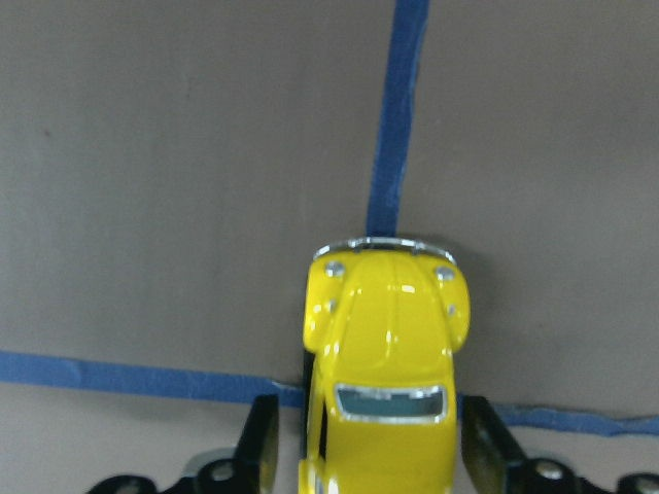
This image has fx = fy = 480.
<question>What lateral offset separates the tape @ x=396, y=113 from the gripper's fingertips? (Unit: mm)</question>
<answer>8 mm to the right, approximately.</answer>
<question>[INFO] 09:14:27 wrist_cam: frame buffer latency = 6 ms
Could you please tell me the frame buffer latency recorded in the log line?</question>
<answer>It is 6 ms.</answer>
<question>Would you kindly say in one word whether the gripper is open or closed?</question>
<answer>Open</answer>
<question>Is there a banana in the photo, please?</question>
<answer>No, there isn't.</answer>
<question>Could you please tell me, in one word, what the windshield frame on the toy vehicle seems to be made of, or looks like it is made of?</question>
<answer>Metal</answer>
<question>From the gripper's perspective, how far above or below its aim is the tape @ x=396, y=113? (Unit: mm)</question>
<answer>100 mm up in the wrist view.</answer>
